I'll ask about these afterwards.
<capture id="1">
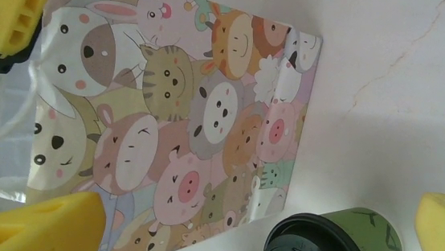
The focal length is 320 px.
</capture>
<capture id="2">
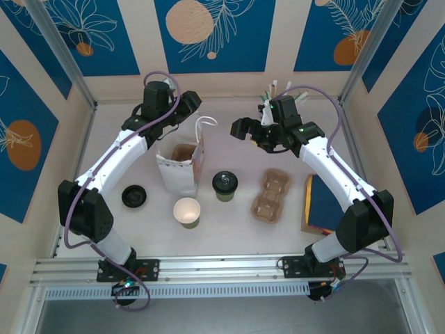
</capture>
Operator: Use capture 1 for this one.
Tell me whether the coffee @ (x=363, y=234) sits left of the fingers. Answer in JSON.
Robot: {"answer": false}
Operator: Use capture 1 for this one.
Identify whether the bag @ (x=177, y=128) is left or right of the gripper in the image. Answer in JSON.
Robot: {"answer": "left"}
